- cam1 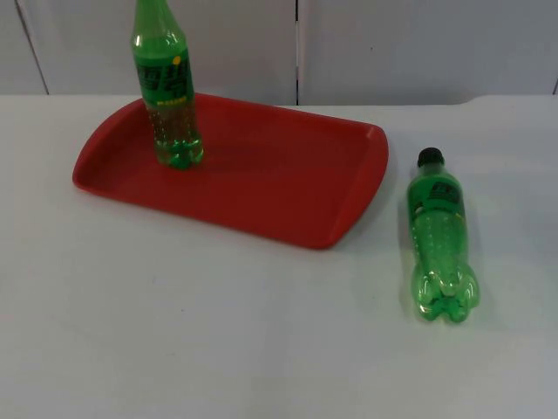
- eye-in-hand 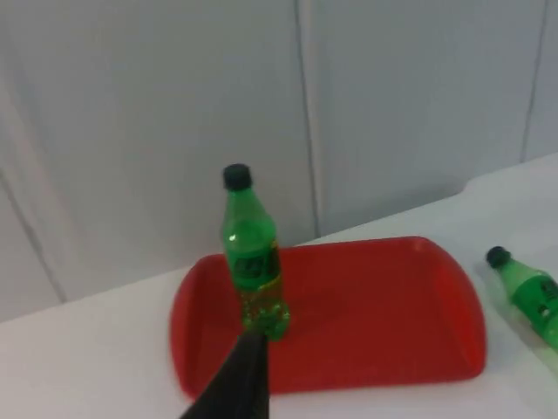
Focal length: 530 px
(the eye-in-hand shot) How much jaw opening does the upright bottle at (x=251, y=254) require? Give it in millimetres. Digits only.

59

